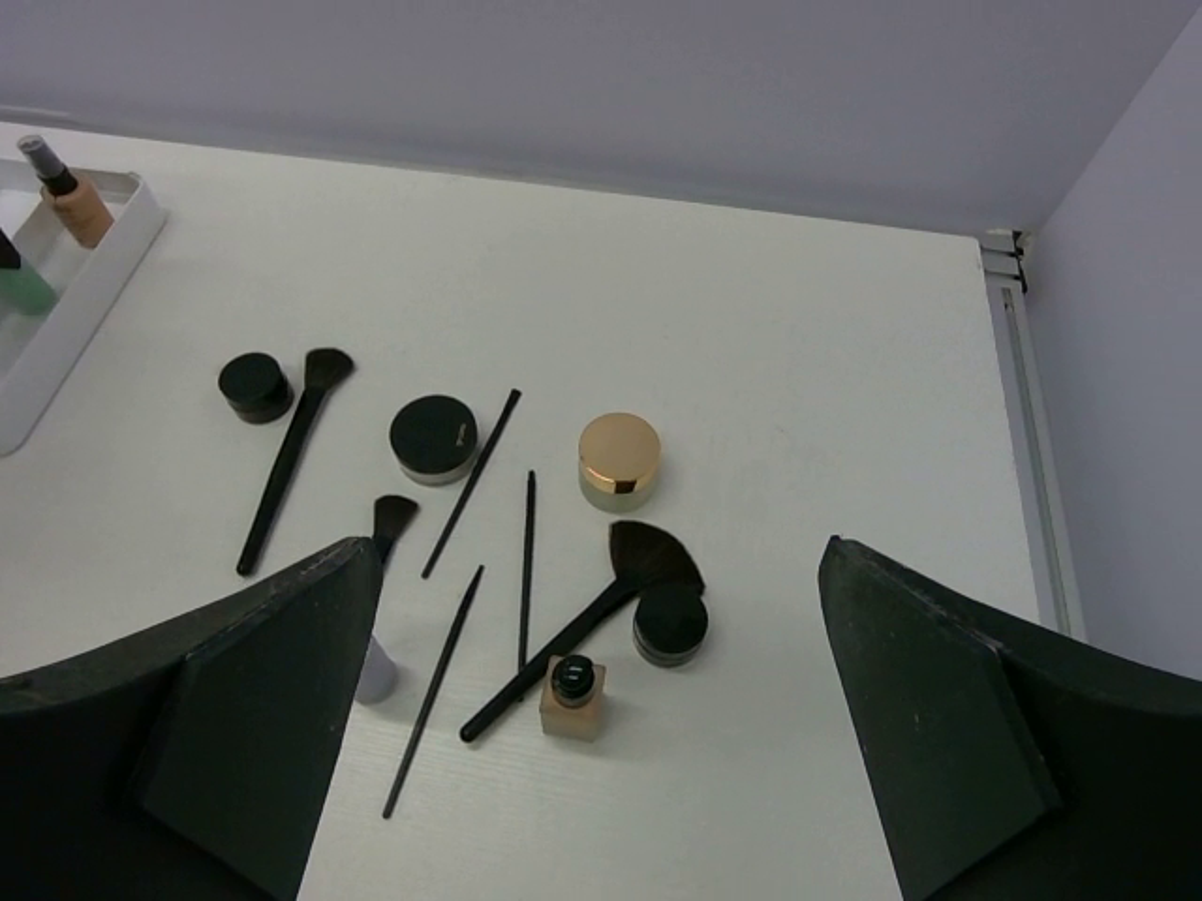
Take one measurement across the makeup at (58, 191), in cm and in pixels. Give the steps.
Real span ≈ 3.6 cm
Edge pixels: (46, 202), (81, 174)
Apparent span = √((81 - 46)² + (202 - 174)²) = 45 px
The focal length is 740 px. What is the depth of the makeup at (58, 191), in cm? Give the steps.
Distance from the camera = focal length × real span / apparent span = 740 × 3.6 / 45 = 59.2 cm
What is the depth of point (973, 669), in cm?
8.5
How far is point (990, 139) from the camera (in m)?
0.62
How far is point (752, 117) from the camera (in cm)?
63.4
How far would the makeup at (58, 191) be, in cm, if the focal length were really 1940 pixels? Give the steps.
Distance from the camera = focal length × real span / apparent span = 1940 × 3.6 / 45 = 155.2 cm
